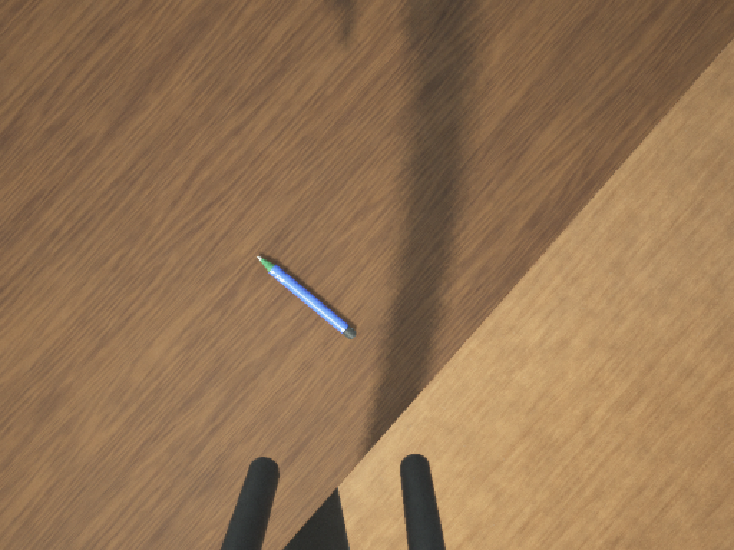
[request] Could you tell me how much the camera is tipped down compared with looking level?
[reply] 77 deg
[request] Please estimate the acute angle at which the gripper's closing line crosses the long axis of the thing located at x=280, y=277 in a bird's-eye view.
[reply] 43 deg
